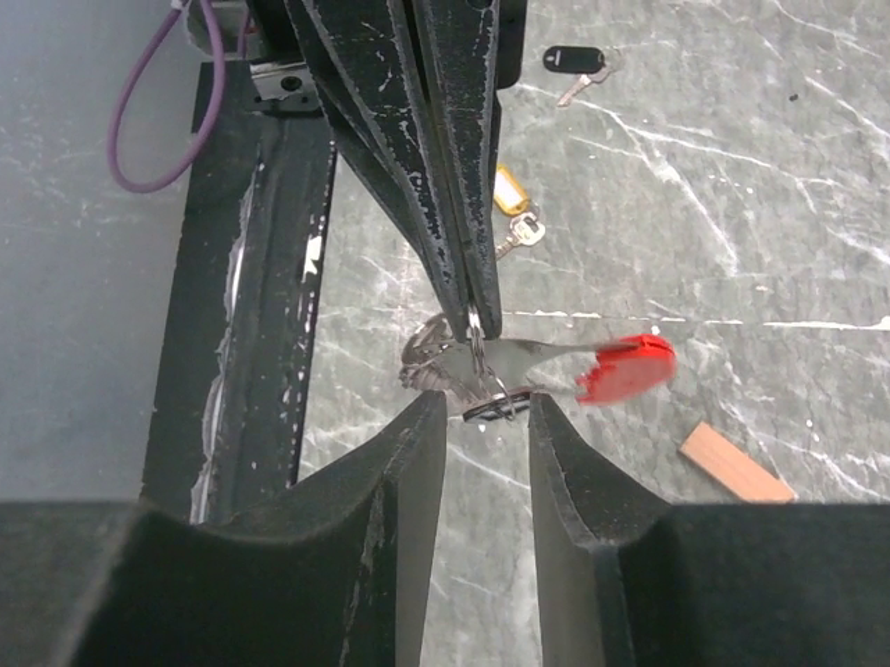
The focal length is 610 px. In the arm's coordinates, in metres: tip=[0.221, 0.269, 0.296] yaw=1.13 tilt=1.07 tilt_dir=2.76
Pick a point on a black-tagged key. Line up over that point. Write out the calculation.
Black-tagged key: at (563, 59)
Where the gripper would land: (540, 437)
Gap right in the picture ≈ 0.021 m
Gap up in the picture ≈ 0.297 m
Picture right, in the arm's axes = (cos(yaw), sin(yaw)) = (cos(1.13), sin(1.13)) = (0.427, 0.904)
Picture up, in the arm's axes = (-sin(yaw), cos(yaw)) = (-0.904, 0.427)
Move = gap right * picture right + gap up * picture up = 0.021 * (0.427, 0.904) + 0.297 * (-0.904, 0.427) = (-0.260, 0.146) m
Target = tip + move = (0.221, 0.269) + (-0.260, 0.146) = (-0.039, 0.415) m
Distance to move = sqrt((-0.260)^2 + 0.146^2) = 0.298 m
Lined up already (within 0.02 m)? 0.298 >= 0.02, so no
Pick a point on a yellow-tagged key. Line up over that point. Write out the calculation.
Yellow-tagged key: at (511, 198)
Where the gripper would land: (540, 437)
Gap right in the picture ≈ -0.021 m
Gap up in the picture ≈ 0.179 m
Picture right, in the arm's axes = (cos(yaw), sin(yaw)) = (cos(1.13), sin(1.13)) = (0.427, 0.904)
Picture up, in the arm's axes = (-sin(yaw), cos(yaw)) = (-0.904, 0.427)
Move = gap right * picture right + gap up * picture up = -0.021 * (0.427, 0.904) + 0.179 * (-0.904, 0.427) = (-0.171, 0.057) m
Target = tip + move = (0.221, 0.269) + (-0.171, 0.057) = (0.050, 0.326) m
Distance to move = sqrt((-0.171)^2 + 0.057^2) = 0.180 m
Lined up already (within 0.02 m)? 0.180 >= 0.02, so no
